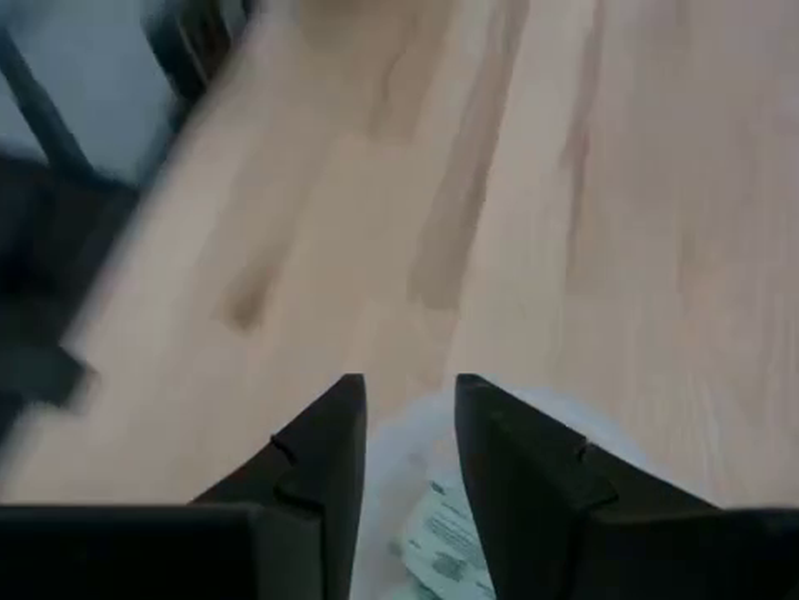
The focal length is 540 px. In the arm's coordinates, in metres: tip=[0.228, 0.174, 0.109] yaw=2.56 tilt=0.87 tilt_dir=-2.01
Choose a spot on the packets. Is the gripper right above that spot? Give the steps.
Packets: pixel (445, 542)
Where the gripper would land: (430, 493)
Offset right in the picture ≈ 0.004 m
Offset up in the picture ≈ -0.018 m
Picture right, in the arm's axes = (cos(yaw), sin(yaw)) = (cos(2.56), sin(2.56)) = (-0.836, 0.549)
Picture up, in the arm's axes = (-sin(yaw), cos(yaw)) = (-0.549, -0.836)
Move = offset right * picture right + offset up * picture up = 0.004 * (-0.836, 0.549) + (-0.018) * (-0.549, -0.836) = (0.007, 0.017) m
Target = tip + move = (0.228, 0.174) + (0.007, 0.017) = (0.235, 0.191) m
Distance to move = sqrt(0.007^2 + 0.017^2) = 0.018 m
Lined up (within 0.02 m)? 0.018 < 0.02, so yes
